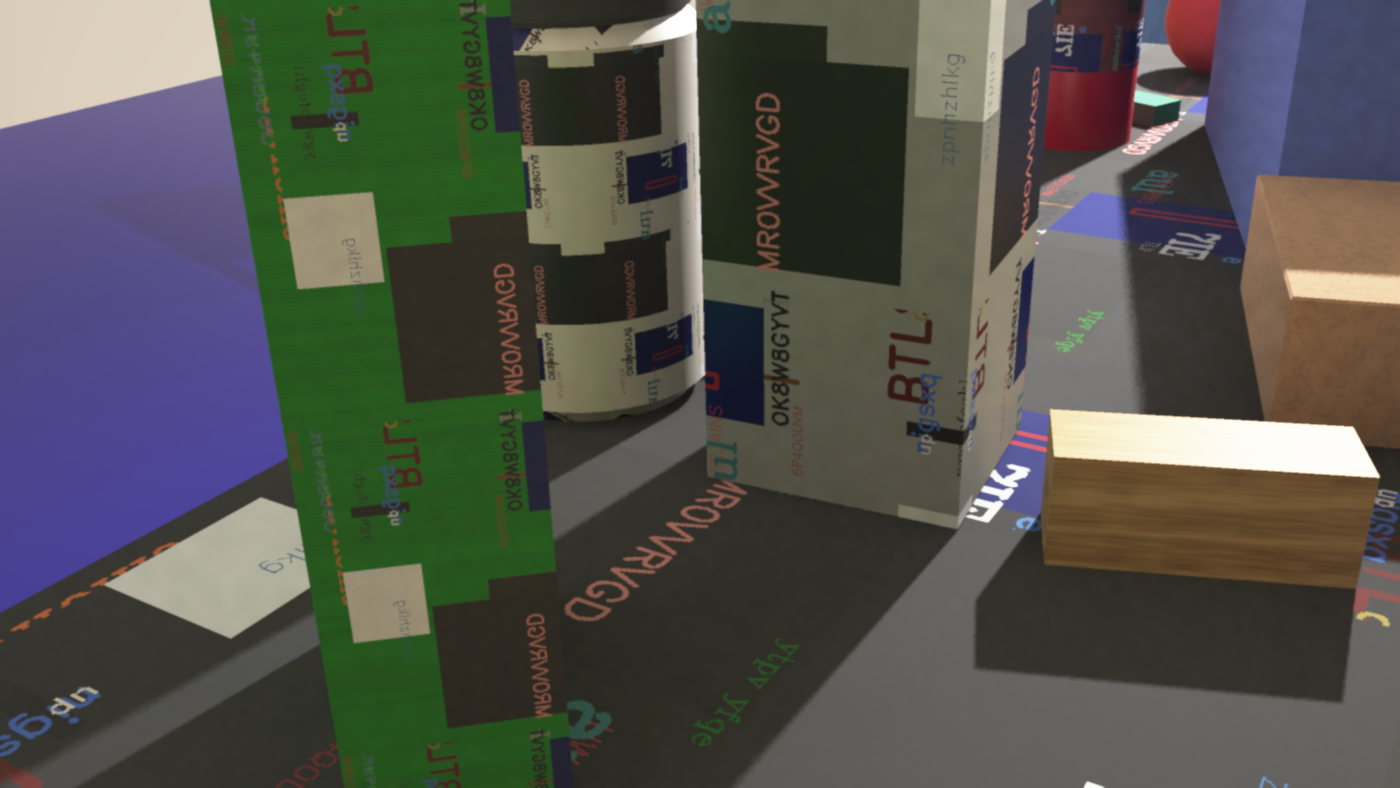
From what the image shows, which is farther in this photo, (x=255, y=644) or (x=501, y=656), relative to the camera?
(x=255, y=644)

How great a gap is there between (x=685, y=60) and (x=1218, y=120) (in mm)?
394

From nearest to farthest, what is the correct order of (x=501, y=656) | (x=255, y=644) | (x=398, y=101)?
1. (x=398, y=101)
2. (x=501, y=656)
3. (x=255, y=644)

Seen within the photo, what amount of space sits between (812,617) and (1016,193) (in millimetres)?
124

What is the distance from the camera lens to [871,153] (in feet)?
1.084

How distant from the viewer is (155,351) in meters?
2.787

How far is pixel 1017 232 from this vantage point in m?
0.367

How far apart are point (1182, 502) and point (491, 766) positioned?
0.180 metres

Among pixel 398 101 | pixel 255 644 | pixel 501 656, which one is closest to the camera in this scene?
pixel 398 101

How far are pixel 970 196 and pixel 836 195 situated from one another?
0.111ft

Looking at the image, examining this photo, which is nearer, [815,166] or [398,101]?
[398,101]

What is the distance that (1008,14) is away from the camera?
320 mm

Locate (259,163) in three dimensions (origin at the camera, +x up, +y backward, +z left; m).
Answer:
(0.034, -0.199, 0.064)

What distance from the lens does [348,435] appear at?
220 mm

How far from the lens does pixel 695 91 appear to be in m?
0.403

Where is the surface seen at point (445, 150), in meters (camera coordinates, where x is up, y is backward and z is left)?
(0.036, -0.204, 0.038)

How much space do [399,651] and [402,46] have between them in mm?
104

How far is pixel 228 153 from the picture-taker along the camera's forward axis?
421.7cm

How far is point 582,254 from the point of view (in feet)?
1.306

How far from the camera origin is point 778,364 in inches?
14.40

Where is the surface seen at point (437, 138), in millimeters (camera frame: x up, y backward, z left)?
(38, -203, 39)

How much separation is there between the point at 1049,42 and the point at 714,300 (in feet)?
0.370
